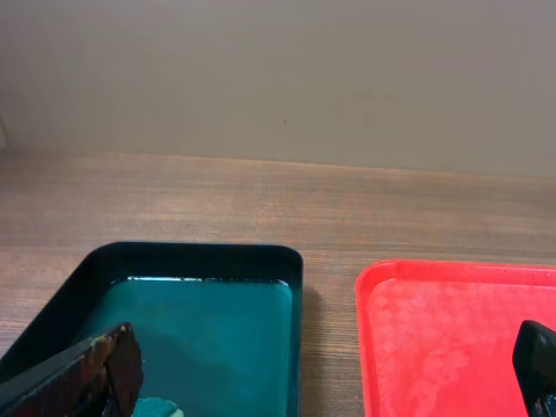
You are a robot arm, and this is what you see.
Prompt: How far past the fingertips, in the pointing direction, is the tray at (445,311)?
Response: Around 0.198 m to go.

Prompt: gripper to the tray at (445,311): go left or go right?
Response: I'd say right.

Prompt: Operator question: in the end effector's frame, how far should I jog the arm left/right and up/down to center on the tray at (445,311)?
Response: It's 0.107 m to the right and 0.163 m down in the gripper's frame.

